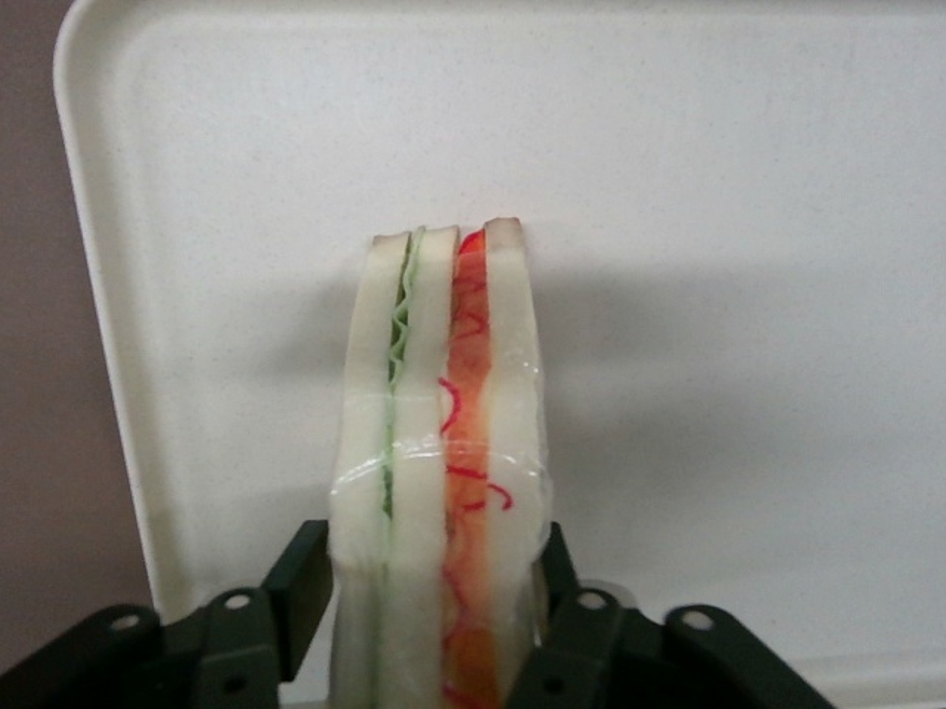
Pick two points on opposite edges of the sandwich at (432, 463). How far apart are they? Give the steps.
True size ≈ 4.5 cm
Edge pixels: (336, 463), (546, 463)
Size in pixels = 546 − 336 = 210 px
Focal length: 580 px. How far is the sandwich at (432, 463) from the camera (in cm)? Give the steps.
Distance = focal length × true size / size in pixels = 580 × 4.5 / 210 = 12.4 cm
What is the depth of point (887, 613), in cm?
23.2
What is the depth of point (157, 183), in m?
0.170
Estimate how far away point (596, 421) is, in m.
0.199
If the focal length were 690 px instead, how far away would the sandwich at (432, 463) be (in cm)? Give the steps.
Distance = focal length × true size / size in pixels = 690 × 4.5 / 210 = 14.8 cm
